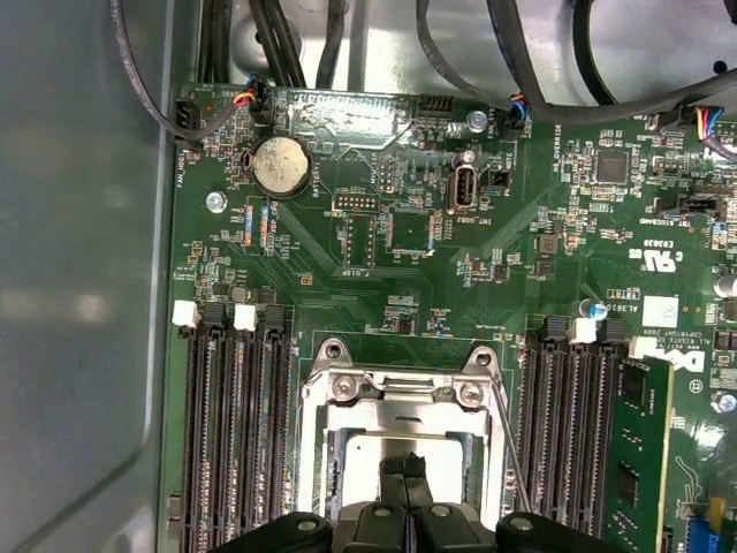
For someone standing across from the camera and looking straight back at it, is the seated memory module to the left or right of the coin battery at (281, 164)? left
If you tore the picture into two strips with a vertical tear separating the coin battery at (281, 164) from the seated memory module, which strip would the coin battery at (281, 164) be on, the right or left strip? left
